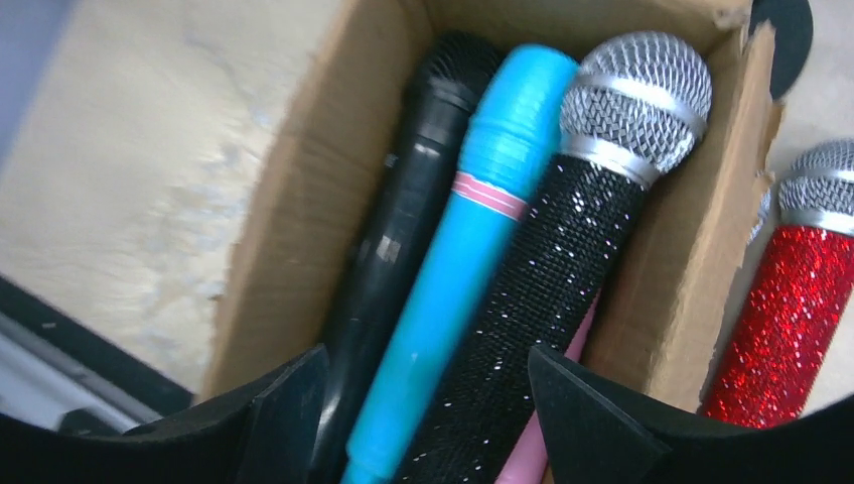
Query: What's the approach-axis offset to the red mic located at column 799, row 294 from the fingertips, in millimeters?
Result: 58
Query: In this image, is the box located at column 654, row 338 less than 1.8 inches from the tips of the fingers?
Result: No.
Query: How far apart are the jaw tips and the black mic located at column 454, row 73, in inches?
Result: 5.3
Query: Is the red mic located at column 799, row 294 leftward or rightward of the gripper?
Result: right
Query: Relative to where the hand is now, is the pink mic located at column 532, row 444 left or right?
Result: right
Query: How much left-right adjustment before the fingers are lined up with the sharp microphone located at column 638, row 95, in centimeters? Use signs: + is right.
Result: 7.0
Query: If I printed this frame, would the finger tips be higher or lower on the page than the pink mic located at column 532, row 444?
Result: Higher.
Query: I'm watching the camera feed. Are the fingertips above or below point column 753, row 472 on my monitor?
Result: Above.
